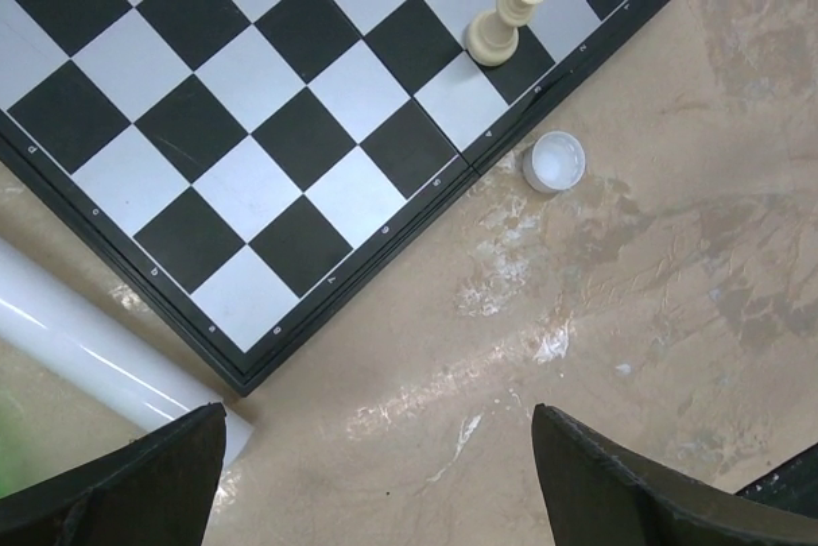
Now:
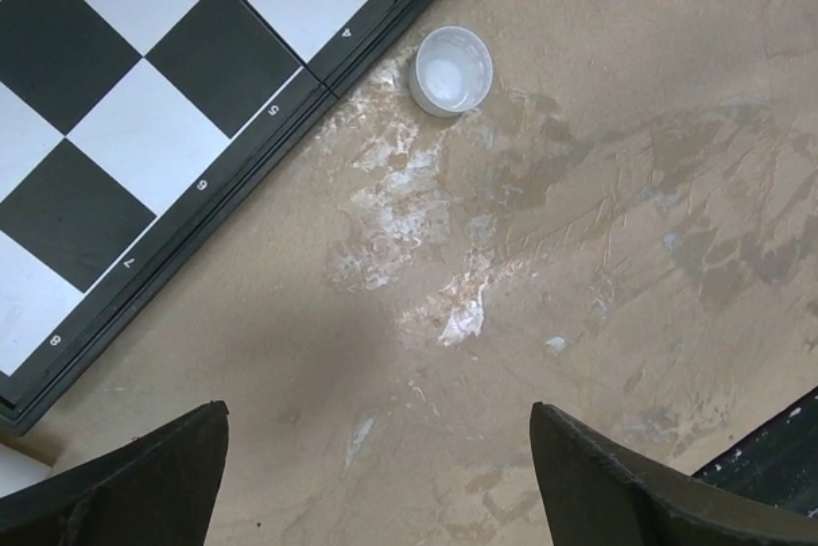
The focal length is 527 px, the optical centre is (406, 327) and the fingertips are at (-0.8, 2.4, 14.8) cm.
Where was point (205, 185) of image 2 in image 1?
[387, 230]
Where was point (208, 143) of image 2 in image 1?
[392, 202]
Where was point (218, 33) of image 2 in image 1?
[406, 130]
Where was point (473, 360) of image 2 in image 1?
[559, 376]
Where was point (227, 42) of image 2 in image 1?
[411, 137]
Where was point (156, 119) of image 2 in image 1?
[361, 184]
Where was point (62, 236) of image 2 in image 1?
[292, 259]
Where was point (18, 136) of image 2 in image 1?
[275, 191]
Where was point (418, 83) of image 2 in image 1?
[532, 169]
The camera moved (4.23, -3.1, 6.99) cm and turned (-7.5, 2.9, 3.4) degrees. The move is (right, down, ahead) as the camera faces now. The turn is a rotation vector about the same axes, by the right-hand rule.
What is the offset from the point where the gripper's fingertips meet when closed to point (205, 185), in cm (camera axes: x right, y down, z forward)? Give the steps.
Match in image 1: (387, 230)
Lens distortion: small
Corrected for the turn = (387, 230) rotated by (7.5, -2.9, -3.4) degrees = (351, 158)
Parallax in x = 351 - 205 = 146 px
Pixels from centre = 351 - 406 = -55 px
Depth = (focal length * move right - pixels from centre * move ahead) / parallax = (527 * 4.23 - (-55) * 6.99) / 146 = (2229.21 - (-384.45)) / 146 = 2613.66 / 146 = 17.9 cm
Right of the camera = (x - centre x) * depth / focal length = (205 - 406) * 17.9 / 527 = -6.8 cm
Down from the camera = (y - centre y) * depth / focal length = (185 - 327) * 17.9 / 527 = -4.8 cm
From the fingertips = (right, down, depth) - fingertips = (-6.8, -4.8, 17.9) - (-0.8, 2.4, 14.8) = (-6.0, -7.2, 3.1) cm
Between the fingers? no
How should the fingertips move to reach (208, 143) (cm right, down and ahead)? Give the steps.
Match in image 1: (392, 202)
Lens distortion: small
Corrected for the turn = (392, 202) rotated by (7.5, -2.9, -3.4) degrees = (354, 128)
Parallax in x = 354 - 208 = 146 px
Pixels from centre = 354 - 406 = -52 px
Depth = (focal length * move right - pixels from centre * move ahead) / parallax = (527 * 4.23 - (-52) * 6.99) / 146 = (2229.21 - (-363.48)) / 146 = 2592.69 / 146 = 17.8 cm
Right of the camera = (x - centre x) * depth / focal length = (208 - 406) * 17.8 / 527 = -6.7 cm
Down from the camera = (y - centre y) * depth / focal length = (143 - 327) * 17.8 / 527 = -6.2 cm
From the fingertips = (right, down, depth) - fingertips = (-6.7, -6.2, 17.8) - (-0.8, 2.4, 14.8) = (-5.9, -8.6, 3.0) cm
Between the fingers? no
